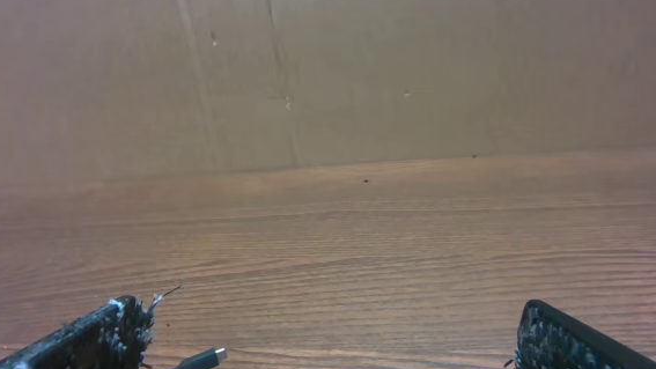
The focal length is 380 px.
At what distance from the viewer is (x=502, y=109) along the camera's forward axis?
1.852 ft

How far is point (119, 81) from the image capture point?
0.642 meters

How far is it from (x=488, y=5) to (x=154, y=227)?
560 millimetres

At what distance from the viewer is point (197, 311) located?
1.218 feet

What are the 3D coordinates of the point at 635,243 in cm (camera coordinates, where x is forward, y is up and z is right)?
(36.4, -5.9, 30.7)

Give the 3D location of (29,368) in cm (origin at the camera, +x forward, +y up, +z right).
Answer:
(6.2, -3.0, -4.9)

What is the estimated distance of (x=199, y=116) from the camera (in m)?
0.648

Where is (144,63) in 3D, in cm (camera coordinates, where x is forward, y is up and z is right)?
(62.1, 20.0, -30.3)

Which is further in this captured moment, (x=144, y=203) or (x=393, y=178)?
(x=144, y=203)

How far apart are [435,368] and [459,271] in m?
0.114

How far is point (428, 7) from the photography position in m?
0.518

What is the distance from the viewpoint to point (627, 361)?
0.063 meters

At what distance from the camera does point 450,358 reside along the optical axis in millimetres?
284

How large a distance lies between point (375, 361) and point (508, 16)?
0.479 meters

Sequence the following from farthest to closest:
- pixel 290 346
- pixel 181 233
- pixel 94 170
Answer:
pixel 94 170 > pixel 181 233 > pixel 290 346

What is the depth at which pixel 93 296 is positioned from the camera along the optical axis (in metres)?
0.416

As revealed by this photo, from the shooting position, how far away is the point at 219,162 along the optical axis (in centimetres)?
68.2

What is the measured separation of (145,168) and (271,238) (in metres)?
0.378

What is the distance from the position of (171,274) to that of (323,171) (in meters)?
0.288

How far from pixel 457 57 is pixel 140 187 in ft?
1.890

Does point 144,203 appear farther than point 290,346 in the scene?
Yes

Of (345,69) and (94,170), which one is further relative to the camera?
(94,170)

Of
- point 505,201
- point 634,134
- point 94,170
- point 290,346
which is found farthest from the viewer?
point 94,170
